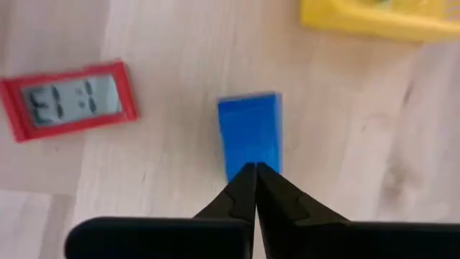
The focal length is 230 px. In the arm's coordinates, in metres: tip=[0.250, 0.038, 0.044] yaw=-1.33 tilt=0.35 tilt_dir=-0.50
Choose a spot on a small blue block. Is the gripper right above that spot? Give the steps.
Small blue block: at (248, 129)
Spot straight below the gripper: (234, 156)
Offset right in the image ≈ 0.008 m
Offset up in the image ≈ 0.017 m
Image right, in the arm's axes = (cos(yaw), sin(yaw)) = (cos(-1.33), sin(-1.33)) = (0.238, -0.971)
Image up, in the arm's axes = (-sin(yaw), cos(yaw)) = (0.971, 0.238)
Move = offset right · image right + offset up · image up = 0.008 · (0.238, -0.971) + 0.017 · (0.971, 0.238) = (0.018, -0.004) m
Goal = tip + move = (0.250, 0.038) + (0.018, -0.004) = (0.268, 0.034) m
Length of the move = √(0.018² + (-0.004)²) = 0.018 m
Lined up (within 0.02 m)? 0.018 < 0.02, so yes
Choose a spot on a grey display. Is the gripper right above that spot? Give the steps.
Grey display: at (67, 101)
Spot straight below the gripper: (234, 156)
Offset right in the image ≈ -0.094 m
Offset up in the image ≈ 0.034 m
Image right, in the arm's axes = (cos(yaw), sin(yaw)) = (cos(-1.33), sin(-1.33)) = (0.238, -0.971)
Image up, in the arm's axes = (-sin(yaw), cos(yaw)) = (0.971, 0.238)
Move = offset right · image right + offset up · image up = -0.094 · (0.238, -0.971) + 0.034 · (0.971, 0.238) = (0.011, 0.099) m
Goal = tip + move = (0.250, 0.038) + (0.011, 0.099) = (0.261, 0.137) m
Length of the move = √(0.011² + 0.099²) = 0.100 m
Lined up (within 0.02 m)? 0.100 ≥ 0.02, so no
